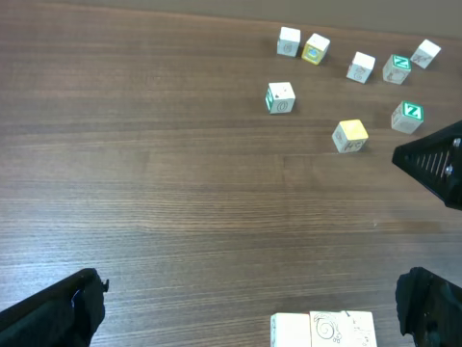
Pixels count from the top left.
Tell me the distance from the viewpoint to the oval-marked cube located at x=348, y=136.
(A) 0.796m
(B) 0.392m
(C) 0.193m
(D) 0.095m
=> B
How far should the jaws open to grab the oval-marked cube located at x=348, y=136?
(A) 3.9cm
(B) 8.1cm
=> A
